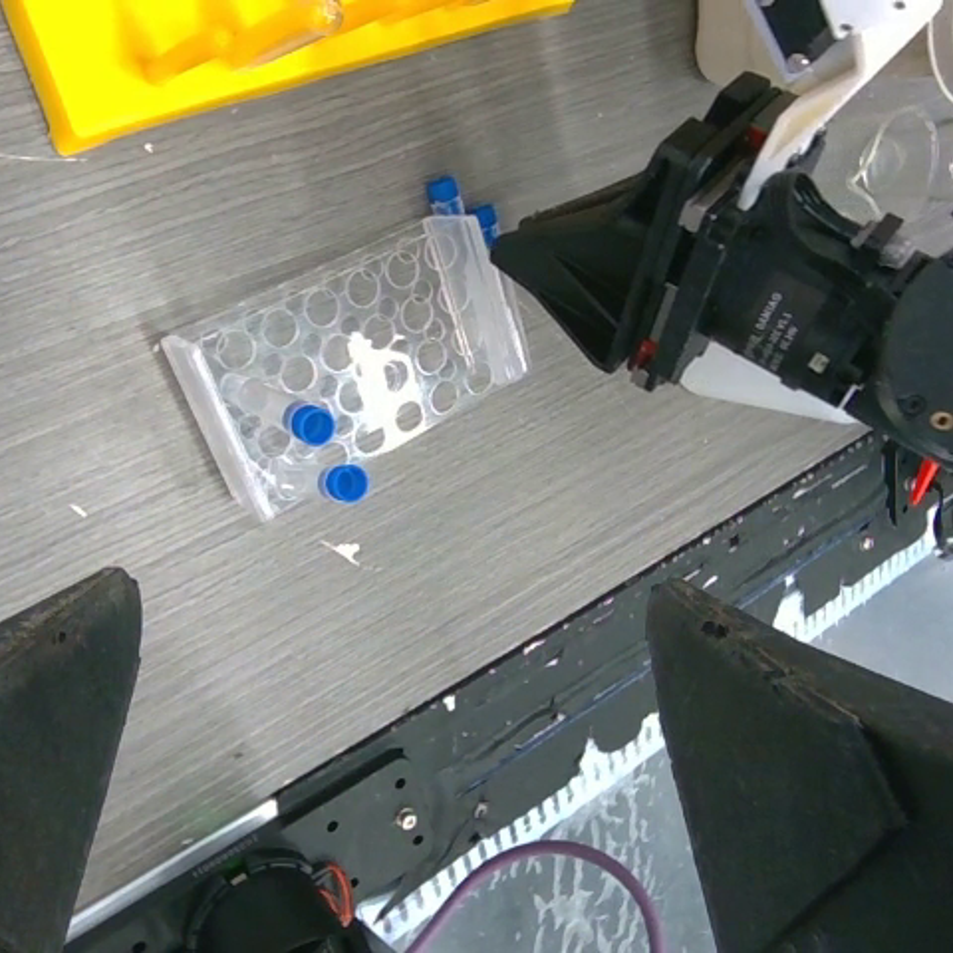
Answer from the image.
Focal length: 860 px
Prompt: To bring the yellow rack @ (x=134, y=60) to the small blue-capped tube @ (x=443, y=189), is the motion to the right or to the left in the image?
Response: right

Prompt: Should the gripper translate right or left in the image frame to increase separation from the blue cap @ (x=344, y=481)?
Response: right

Prompt: If the gripper travels 10 cm the way it's pointing, do its fingertips stop short of the point level with the yellow rack @ (x=134, y=60)? Yes or no?
Response: yes

Prompt: Will the fingertips go beyond the blue cap @ (x=344, y=481) if the gripper is pushed forward 6 cm? Yes or no?
Response: no

